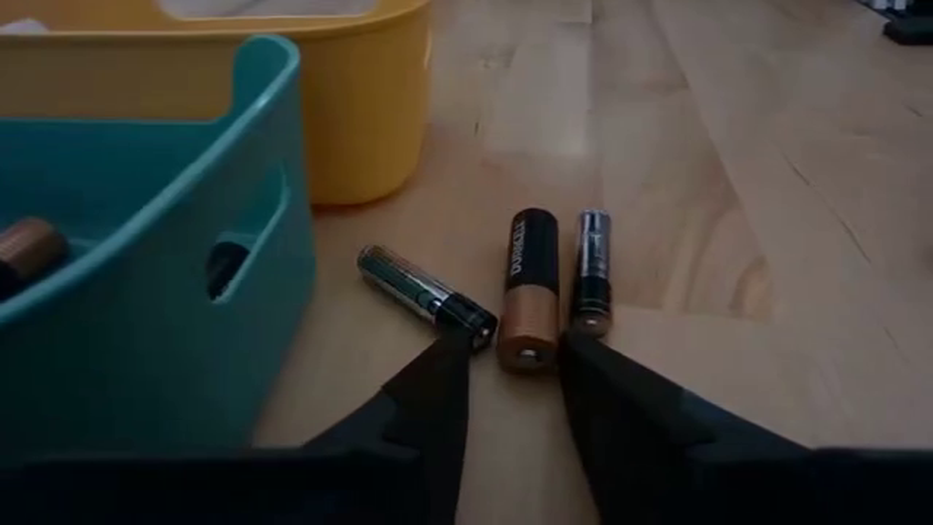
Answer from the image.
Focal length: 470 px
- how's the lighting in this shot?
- pretty dim
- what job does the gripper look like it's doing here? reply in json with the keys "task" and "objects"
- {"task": "picking up or sorting", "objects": "batteries"}
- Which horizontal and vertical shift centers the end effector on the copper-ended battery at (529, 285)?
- right: 4 millimetres; up: 12 millimetres
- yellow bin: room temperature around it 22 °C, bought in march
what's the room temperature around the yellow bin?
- 22 °c
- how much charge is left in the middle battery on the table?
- i can't tell how much charge it has left from a photo.
